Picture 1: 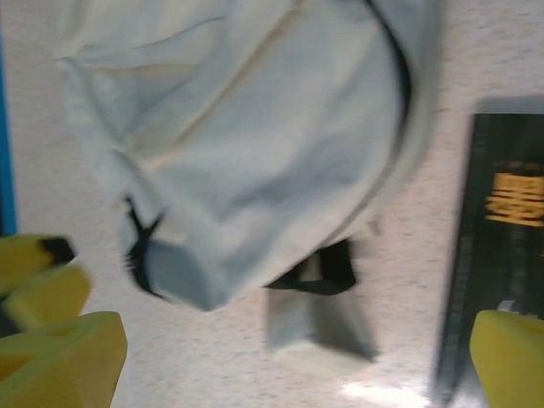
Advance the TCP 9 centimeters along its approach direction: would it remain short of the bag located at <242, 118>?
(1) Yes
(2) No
1
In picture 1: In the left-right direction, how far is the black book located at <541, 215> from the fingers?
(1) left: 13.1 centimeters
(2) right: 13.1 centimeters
2
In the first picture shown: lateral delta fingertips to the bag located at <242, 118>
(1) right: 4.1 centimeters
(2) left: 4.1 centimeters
2
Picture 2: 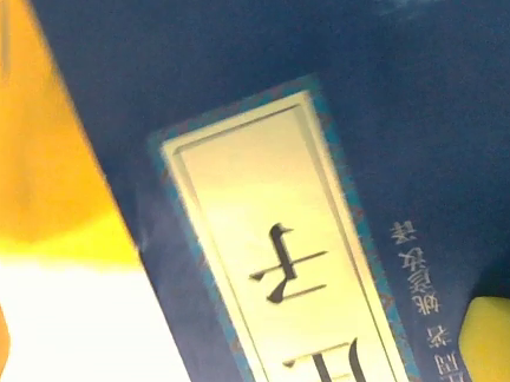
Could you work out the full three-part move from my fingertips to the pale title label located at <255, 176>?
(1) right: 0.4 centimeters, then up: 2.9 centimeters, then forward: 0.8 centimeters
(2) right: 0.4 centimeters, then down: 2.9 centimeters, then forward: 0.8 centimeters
1
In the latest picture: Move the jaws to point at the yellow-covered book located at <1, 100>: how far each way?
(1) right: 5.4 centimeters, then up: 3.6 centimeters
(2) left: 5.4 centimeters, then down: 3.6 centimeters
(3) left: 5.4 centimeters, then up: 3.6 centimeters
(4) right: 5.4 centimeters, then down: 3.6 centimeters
3
